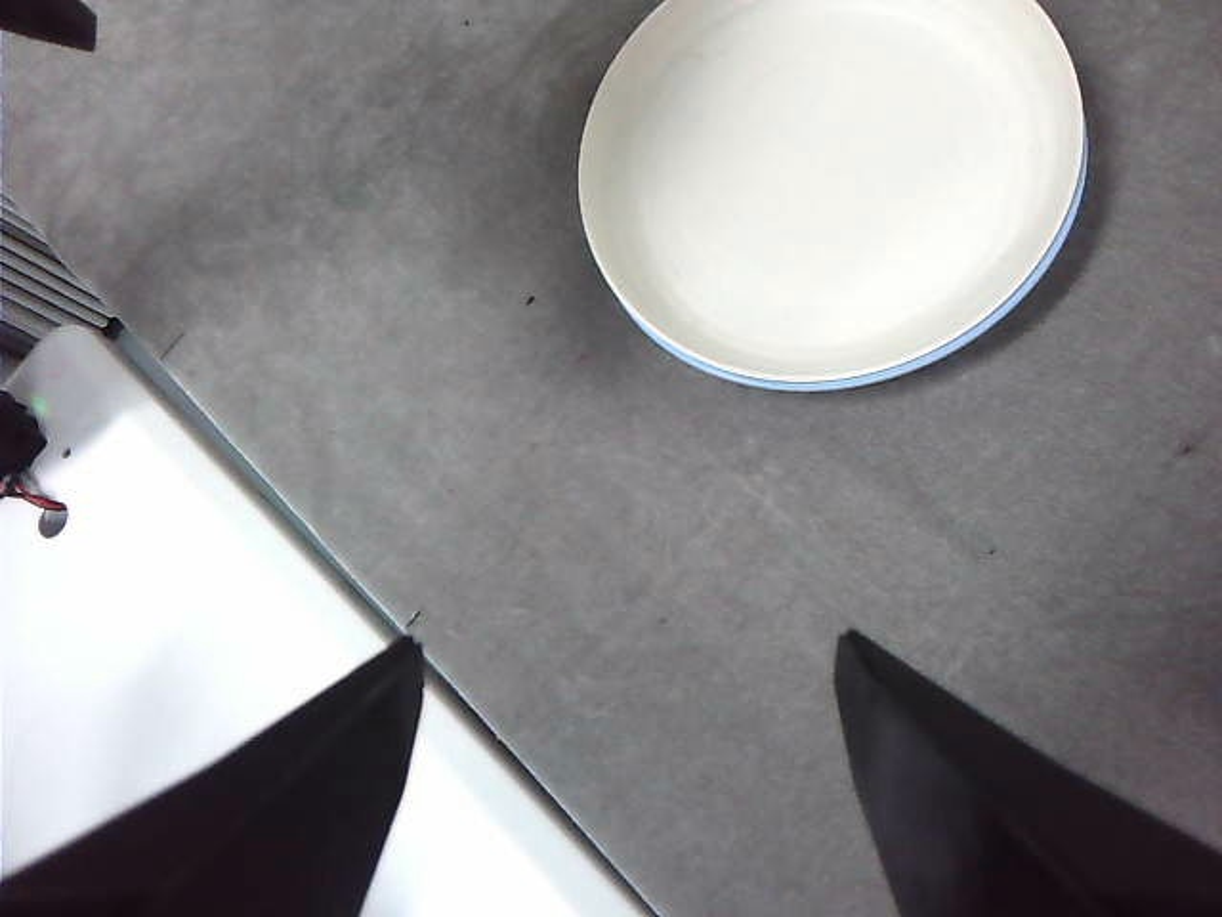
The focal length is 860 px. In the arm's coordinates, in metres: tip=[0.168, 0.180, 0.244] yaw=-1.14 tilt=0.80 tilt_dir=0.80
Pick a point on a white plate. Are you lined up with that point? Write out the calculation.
White plate: pixel (829, 186)
Where the gripper would land if lowered straight down: (827, 742)
Error right in the image: about 0.019 m
Error up in the image: about 0.228 m
Image right, in the arm's axes = (cos(yaw), sin(yaw)) = (cos(-1.14), sin(-1.14)) = (0.418, -0.909)
Image up, in the arm's axes = (-sin(yaw), cos(yaw)) = (0.909, 0.418)
Move = error right * image right + error up * image up = 0.019 * (0.418, -0.909) + 0.228 * (0.909, 0.418) = (0.215, 0.078) m
New position = tip + move = (0.168, 0.180) + (0.215, 0.078) = (0.383, 0.258) m
Length of the move = sqrt(0.215^2 + 0.078^2) = 0.229 m
Lined up (within 0.02 m)? 0.229 >= 0.02, so no
